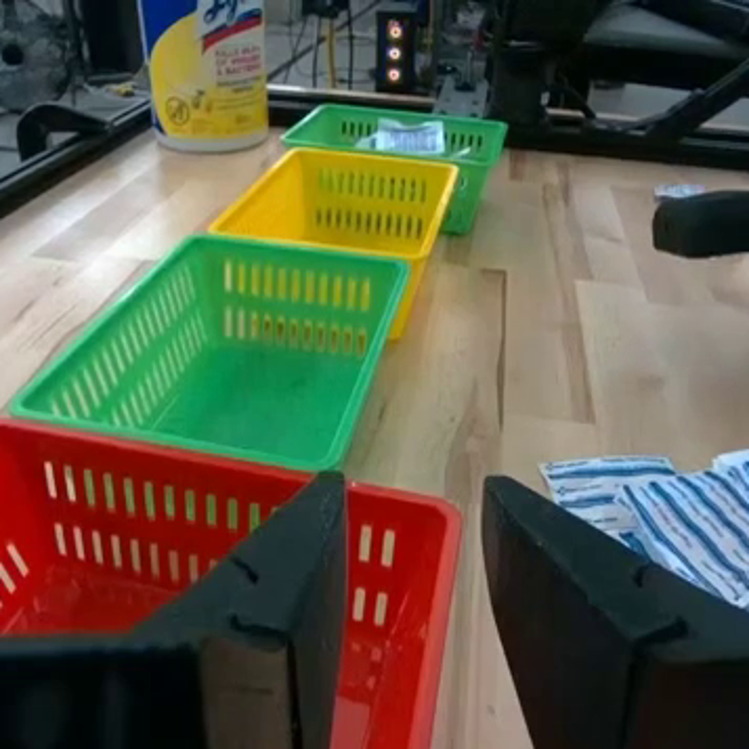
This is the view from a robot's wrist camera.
**Question:** Starting at the middle of the photo, does the path to the red basket at <61, 525> head towards or away from the left border?
a) towards
b) away from
**Answer:** a)

**Question:** Would cropping away the right half of this picture keep the part of the red basket at <61, 525> in view?
a) no
b) yes
**Answer:** b)

